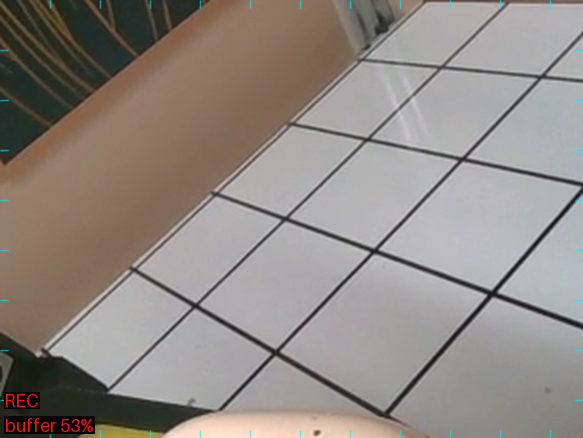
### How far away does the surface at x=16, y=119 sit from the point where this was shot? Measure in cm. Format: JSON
{"estimate_cm": 63.8}

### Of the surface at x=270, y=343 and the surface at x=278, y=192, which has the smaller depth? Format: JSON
{"estimate": "surface at x=270, y=343"}

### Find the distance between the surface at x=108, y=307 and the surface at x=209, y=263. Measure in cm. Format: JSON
{"estimate_cm": 9.4}

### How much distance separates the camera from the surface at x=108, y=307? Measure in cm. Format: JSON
{"estimate_cm": 61.2}

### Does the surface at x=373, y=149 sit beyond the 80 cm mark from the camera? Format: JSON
{"estimate": false}

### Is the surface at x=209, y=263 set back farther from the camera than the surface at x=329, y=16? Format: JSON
{"estimate": false}

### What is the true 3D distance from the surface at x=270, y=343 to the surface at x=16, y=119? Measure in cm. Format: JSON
{"estimate_cm": 30.8}

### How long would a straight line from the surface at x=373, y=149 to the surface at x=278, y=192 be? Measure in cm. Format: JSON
{"estimate_cm": 8.5}

